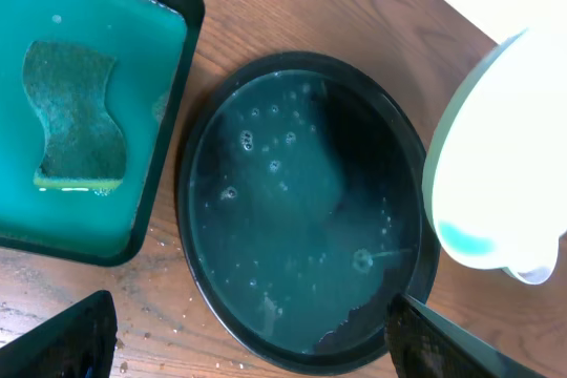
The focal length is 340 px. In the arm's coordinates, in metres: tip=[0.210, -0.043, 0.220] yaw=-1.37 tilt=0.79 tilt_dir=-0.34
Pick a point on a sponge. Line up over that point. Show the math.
Sponge: at (65, 68)
Spot straight below the gripper: (128, 273)
Gap right in the picture ≈ -0.065 m
Gap up in the picture ≈ 0.163 m
Picture right, in the arm's axes = (cos(yaw), sin(yaw)) = (cos(-1.37), sin(-1.37)) = (0.199, -0.980)
Picture up, in the arm's axes = (-sin(yaw), cos(yaw)) = (0.980, 0.199)
Move = gap right × picture right + gap up × picture up = -0.065 × (0.199, -0.980) + 0.163 × (0.980, 0.199) = (0.147, 0.096) m
Goal = tip + move = (0.210, -0.043) + (0.147, 0.096) = (0.357, 0.053) m
Distance to move = √(0.147² + 0.096²) = 0.176 m
Lined up already (within 0.02 m)? 0.176 ≥ 0.02, so no
